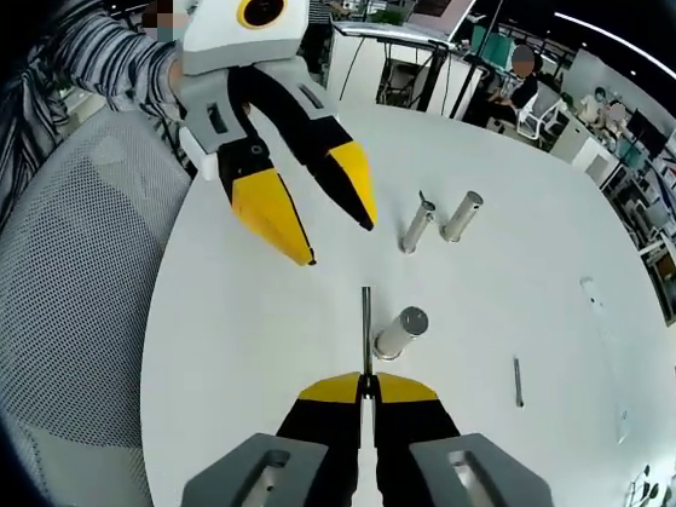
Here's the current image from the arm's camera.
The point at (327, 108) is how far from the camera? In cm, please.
13.6 centimeters.
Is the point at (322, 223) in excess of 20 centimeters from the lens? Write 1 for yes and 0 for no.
1
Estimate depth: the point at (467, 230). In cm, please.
28.8 centimeters.
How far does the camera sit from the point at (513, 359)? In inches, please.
7.7 inches.
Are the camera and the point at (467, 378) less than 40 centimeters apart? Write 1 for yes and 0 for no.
1
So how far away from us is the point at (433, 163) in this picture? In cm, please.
36.4 centimeters.
